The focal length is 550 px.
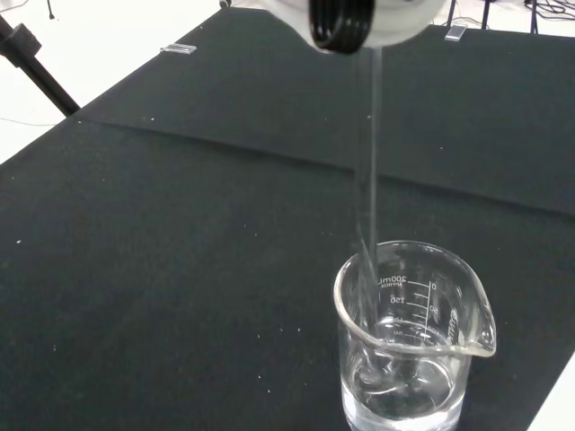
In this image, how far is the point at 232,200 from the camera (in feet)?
1.524

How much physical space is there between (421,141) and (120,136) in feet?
0.981

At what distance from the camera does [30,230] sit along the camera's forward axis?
458mm

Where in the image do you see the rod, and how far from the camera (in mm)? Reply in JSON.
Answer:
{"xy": [367, 162], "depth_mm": 484}

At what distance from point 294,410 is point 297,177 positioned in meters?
0.222

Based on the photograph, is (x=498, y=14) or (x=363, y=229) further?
(x=498, y=14)

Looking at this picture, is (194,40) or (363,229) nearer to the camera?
(363,229)

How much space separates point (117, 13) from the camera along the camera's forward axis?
289.1 centimetres

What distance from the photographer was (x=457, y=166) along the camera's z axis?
0.472m

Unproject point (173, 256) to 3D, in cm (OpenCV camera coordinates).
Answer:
(-8.9, 3.1, 41.8)

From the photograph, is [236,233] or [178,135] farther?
[178,135]

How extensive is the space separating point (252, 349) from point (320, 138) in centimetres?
24.5

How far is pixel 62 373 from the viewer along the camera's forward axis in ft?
1.138

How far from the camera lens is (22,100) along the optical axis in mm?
2122

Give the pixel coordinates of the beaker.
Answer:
(409, 348)

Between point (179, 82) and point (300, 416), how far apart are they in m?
0.451

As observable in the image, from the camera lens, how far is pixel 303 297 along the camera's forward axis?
0.376 m

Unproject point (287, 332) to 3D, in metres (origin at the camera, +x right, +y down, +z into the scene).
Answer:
(-0.002, 0.075, 0.355)

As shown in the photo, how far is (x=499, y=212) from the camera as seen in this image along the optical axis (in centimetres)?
42.3
